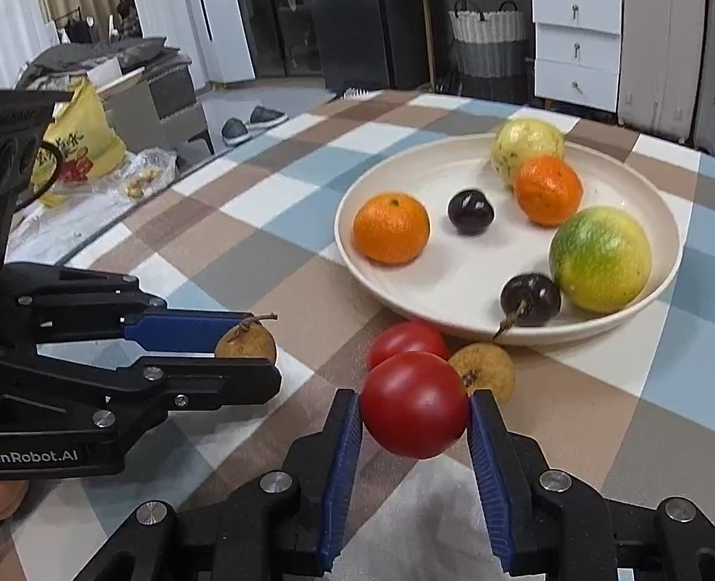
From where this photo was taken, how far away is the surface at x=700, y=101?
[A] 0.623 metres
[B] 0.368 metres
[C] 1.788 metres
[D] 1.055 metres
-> [D]
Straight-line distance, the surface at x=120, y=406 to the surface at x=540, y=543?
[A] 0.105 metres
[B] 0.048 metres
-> [A]
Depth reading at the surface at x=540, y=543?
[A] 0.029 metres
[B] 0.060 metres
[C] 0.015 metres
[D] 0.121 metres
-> [B]
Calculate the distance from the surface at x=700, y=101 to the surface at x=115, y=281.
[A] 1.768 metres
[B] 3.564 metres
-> [A]
